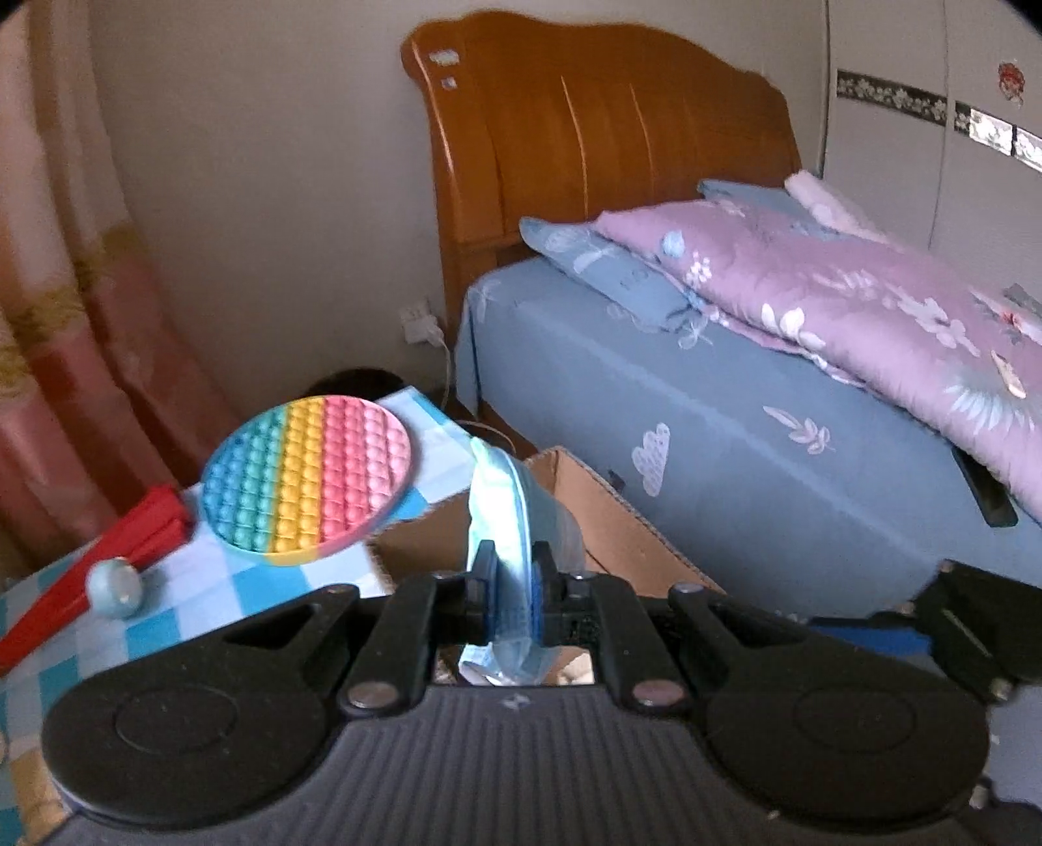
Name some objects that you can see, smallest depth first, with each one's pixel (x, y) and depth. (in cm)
- cardboard box: [618, 541], 27.5 cm
- rainbow pop-it toy: [303, 481], 36.7 cm
- blue pillow: [585, 256], 90.9 cm
- wooden bed: [555, 122], 95.0 cm
- blue pillow: [777, 200], 116.8 cm
- white plug: [425, 328], 118.0 cm

